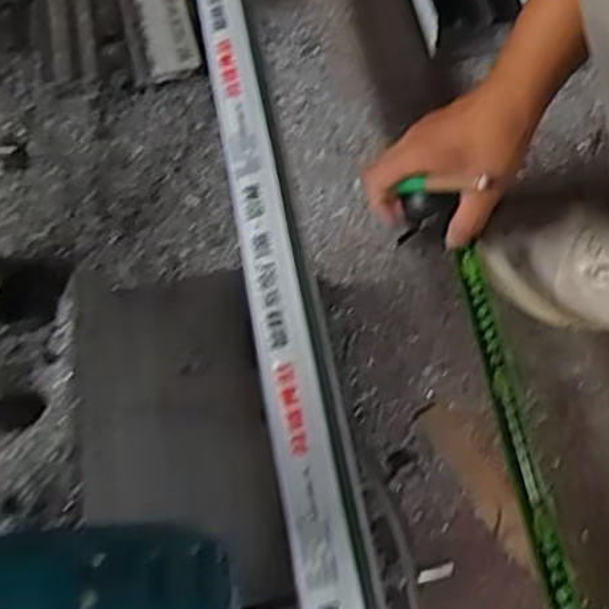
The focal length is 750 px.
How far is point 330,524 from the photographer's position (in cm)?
48.1

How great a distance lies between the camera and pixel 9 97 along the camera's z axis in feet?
2.54

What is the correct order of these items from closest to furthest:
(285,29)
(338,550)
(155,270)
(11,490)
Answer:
(338,550), (11,490), (155,270), (285,29)

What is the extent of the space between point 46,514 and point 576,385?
0.40 metres

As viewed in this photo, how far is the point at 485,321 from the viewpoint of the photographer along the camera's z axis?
56.9 centimetres

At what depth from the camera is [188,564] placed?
252mm

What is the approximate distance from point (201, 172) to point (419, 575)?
40.3cm

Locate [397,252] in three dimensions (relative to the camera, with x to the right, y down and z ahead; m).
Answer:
(0.084, -0.047, 0.662)

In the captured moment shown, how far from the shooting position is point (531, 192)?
25.95 inches

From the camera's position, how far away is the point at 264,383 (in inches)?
20.98

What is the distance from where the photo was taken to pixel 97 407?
54.5 cm

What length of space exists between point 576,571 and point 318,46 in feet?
1.77

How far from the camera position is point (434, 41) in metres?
0.71

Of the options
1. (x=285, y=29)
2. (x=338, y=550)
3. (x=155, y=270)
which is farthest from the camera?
(x=285, y=29)

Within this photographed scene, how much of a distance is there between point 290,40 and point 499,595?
0.55 metres

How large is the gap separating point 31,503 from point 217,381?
0.14 m

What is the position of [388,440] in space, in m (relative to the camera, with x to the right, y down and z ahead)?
(0.068, 0.106, 0.604)

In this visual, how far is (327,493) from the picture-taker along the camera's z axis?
0.48 meters

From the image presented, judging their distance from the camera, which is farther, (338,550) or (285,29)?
(285,29)

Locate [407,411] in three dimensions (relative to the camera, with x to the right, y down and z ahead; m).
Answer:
(0.084, 0.085, 0.613)

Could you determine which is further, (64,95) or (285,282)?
(64,95)

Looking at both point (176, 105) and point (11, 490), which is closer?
point (11, 490)

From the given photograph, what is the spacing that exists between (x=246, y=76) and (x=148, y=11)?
215 millimetres
